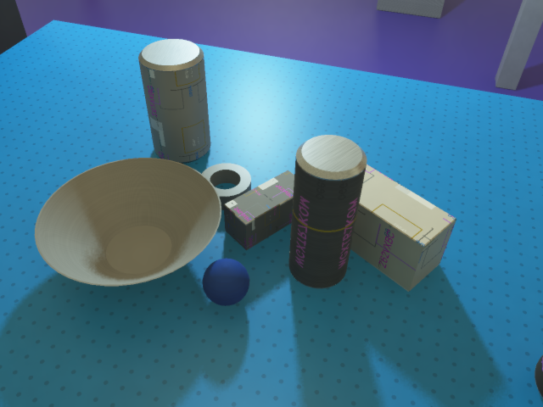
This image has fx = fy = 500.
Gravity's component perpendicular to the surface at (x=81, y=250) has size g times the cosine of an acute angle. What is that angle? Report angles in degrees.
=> 42
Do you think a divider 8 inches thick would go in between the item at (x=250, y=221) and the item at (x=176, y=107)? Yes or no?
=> No
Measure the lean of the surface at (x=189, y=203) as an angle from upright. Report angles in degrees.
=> 47
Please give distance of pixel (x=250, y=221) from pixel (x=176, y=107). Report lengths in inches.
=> 6
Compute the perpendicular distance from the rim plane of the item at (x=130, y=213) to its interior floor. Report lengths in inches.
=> 2
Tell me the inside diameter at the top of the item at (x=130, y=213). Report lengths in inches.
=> 6
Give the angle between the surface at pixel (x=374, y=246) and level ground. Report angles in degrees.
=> 90
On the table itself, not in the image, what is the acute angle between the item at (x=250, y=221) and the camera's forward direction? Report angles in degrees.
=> 48
